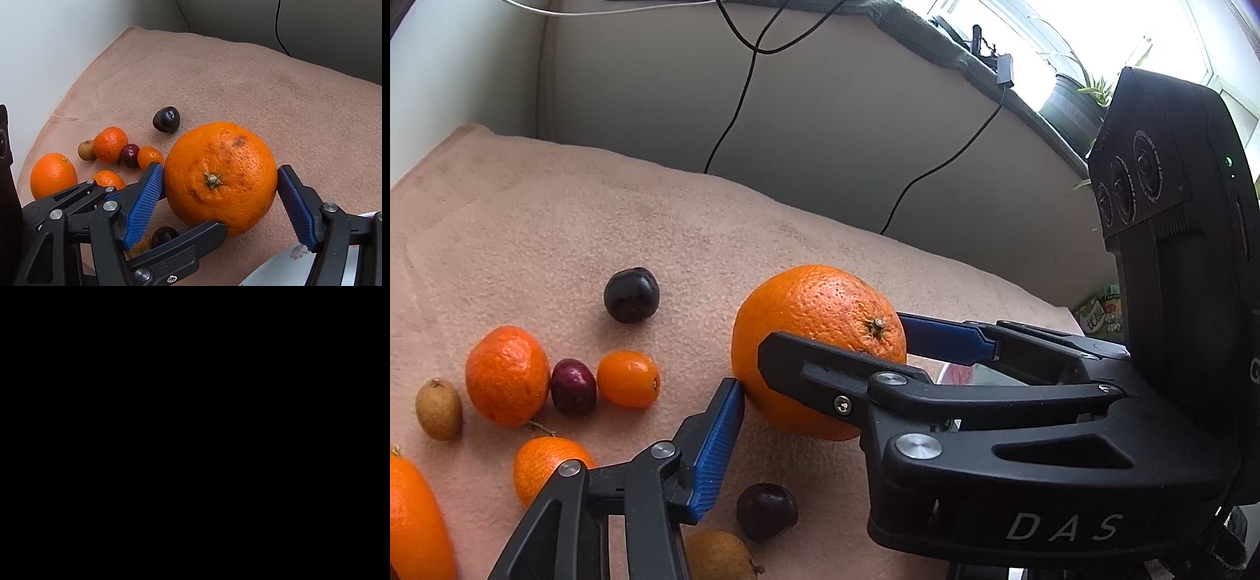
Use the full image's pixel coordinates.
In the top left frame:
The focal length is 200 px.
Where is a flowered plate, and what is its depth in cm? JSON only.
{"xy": [269, 283], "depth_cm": 8.7}
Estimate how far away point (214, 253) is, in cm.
12.8
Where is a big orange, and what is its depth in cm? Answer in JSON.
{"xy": [220, 179], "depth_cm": 9.7}
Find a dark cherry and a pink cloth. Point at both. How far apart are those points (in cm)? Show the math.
Dark cherry: pixel (167, 119), depth ≈ 18.4 cm
Pink cloth: pixel (314, 111), depth ≈ 16.6 cm
Difference across the image ≈ 13.5 cm
Depth difference = 18.4 - 16.6 = 1.8 cm
Total distance = √(difference across the image² + depth difference²) = √(13.5² + 1.8²) = 13.6 cm
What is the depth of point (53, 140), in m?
0.25
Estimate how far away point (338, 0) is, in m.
0.21
